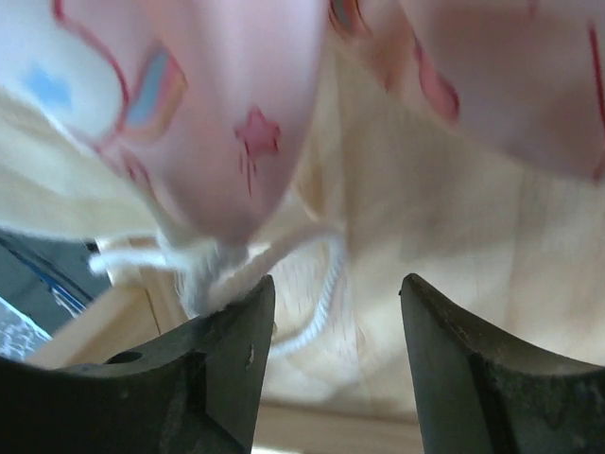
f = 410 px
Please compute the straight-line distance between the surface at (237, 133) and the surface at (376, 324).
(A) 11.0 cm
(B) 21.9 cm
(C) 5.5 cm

(A) 11.0 cm

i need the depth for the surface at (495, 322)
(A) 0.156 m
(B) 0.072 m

(A) 0.156 m

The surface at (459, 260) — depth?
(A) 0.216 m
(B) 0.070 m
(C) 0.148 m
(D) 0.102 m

(C) 0.148 m

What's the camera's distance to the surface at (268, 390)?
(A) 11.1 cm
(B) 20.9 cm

(B) 20.9 cm

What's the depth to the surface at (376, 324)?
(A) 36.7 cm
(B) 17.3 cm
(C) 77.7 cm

(B) 17.3 cm

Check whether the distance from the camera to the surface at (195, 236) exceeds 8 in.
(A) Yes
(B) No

(B) No

